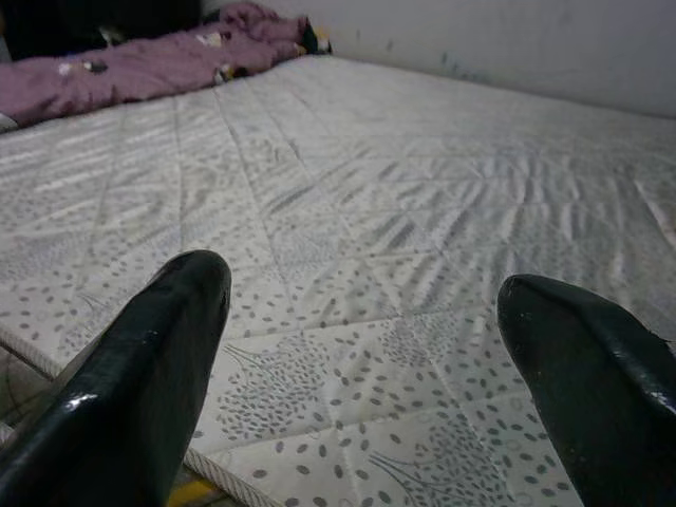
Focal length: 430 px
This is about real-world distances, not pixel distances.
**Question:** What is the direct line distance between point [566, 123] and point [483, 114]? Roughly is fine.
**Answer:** 209 millimetres

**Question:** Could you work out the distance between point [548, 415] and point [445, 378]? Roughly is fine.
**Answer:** 280 millimetres

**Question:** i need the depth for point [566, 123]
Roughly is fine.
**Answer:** 1037 millimetres

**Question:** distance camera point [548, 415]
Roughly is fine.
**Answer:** 82 millimetres

